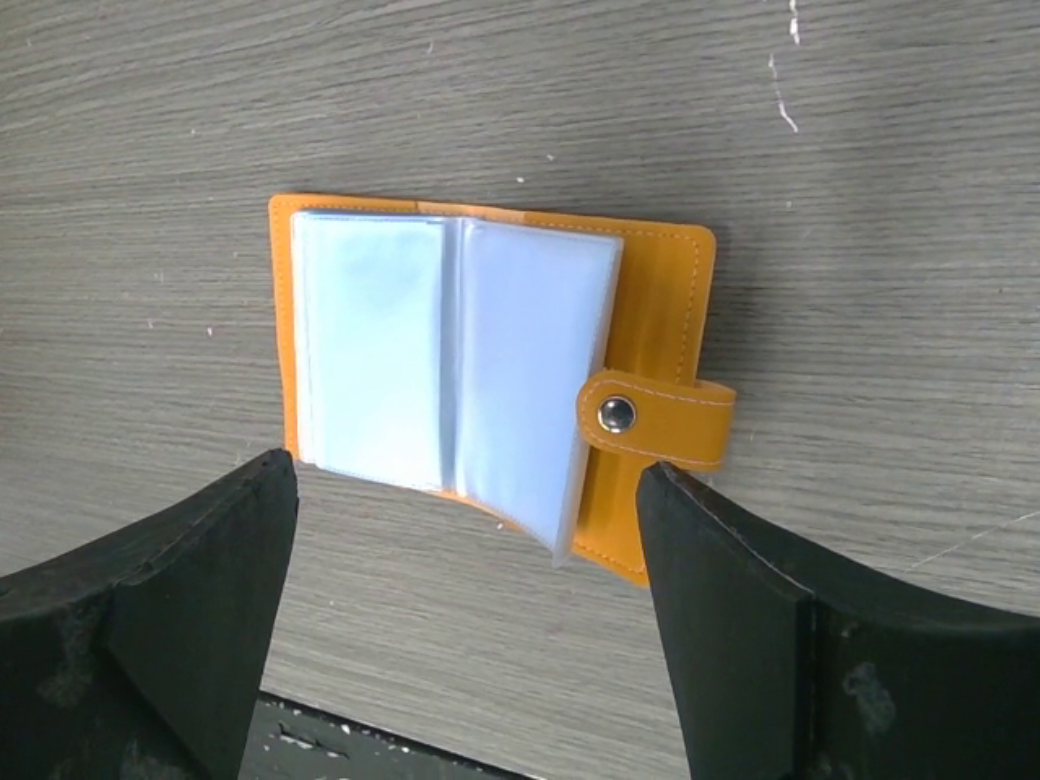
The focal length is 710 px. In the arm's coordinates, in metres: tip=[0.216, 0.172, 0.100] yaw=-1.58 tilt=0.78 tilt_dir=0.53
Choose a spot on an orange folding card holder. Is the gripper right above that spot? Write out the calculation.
Orange folding card holder: at (684, 407)
Where the gripper would land: (563, 409)
Error right in the picture ≈ 0.035 m
Error up in the picture ≈ 0.007 m
Picture right, in the arm's axes = (cos(yaw), sin(yaw)) = (cos(-1.58), sin(-1.58)) = (-0.009, -1.000)
Picture up, in the arm's axes = (-sin(yaw), cos(yaw)) = (1.000, -0.009)
Move = error right × picture right + error up × picture up = 0.035 × (-0.009, -1.000) + 0.007 × (1.000, -0.009) = (0.007, -0.035) m
Target = tip + move = (0.216, 0.172) + (0.007, -0.035) = (0.223, 0.137) m
Length of the move = √(0.007² + (-0.035)²) = 0.036 m
Lined up (within 0.02 m)? 0.036 ≥ 0.02, so no
